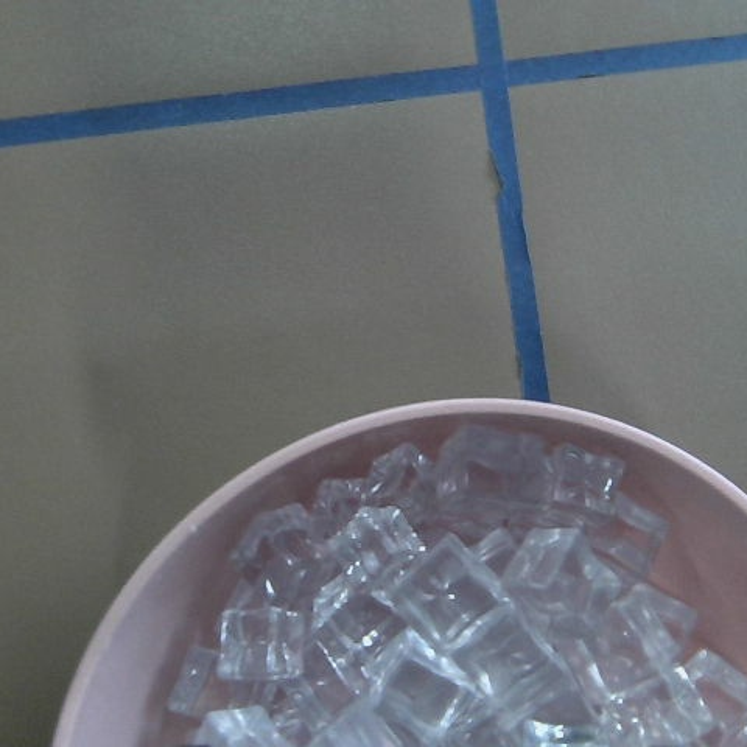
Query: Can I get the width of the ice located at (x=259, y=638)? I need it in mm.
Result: Roughly 23 mm
